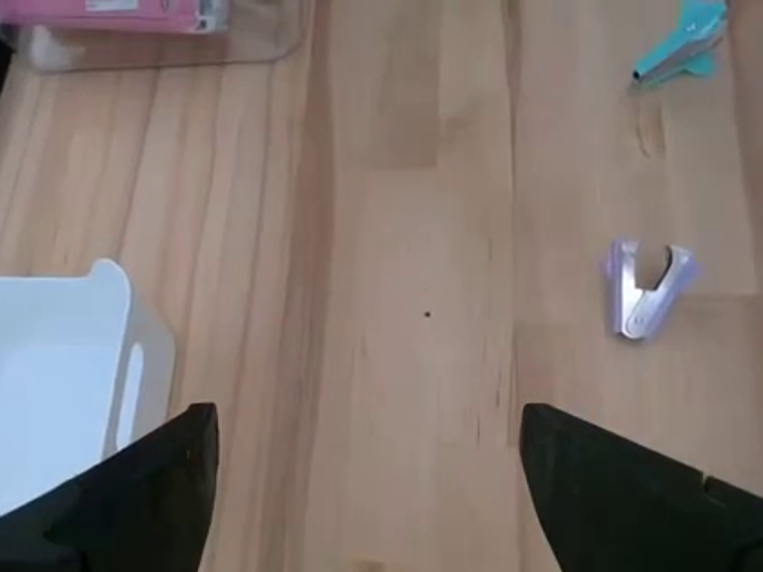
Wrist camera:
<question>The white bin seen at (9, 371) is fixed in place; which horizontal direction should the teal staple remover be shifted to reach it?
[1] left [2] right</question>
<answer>1</answer>
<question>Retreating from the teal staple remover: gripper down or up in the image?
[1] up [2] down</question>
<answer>2</answer>
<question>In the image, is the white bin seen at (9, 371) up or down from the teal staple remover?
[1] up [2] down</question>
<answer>2</answer>
